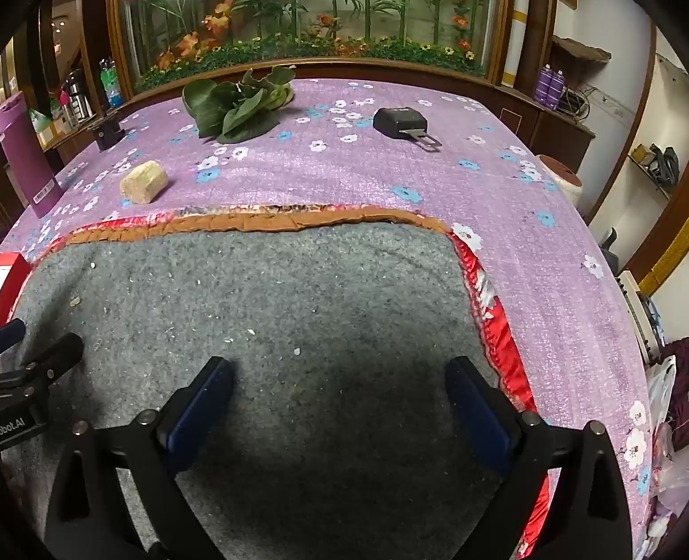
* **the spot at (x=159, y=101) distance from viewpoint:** 878 mm
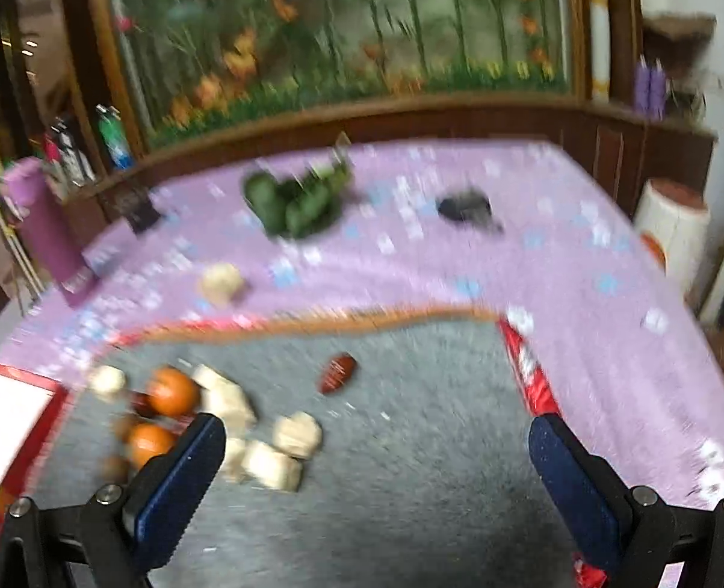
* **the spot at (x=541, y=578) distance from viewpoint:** 121 mm
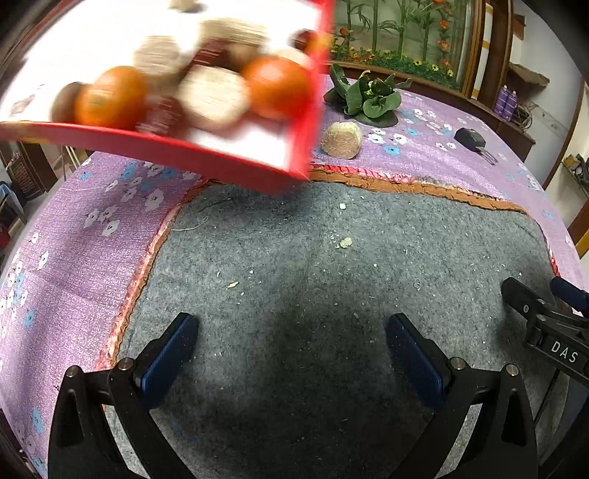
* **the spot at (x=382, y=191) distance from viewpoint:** 165 mm
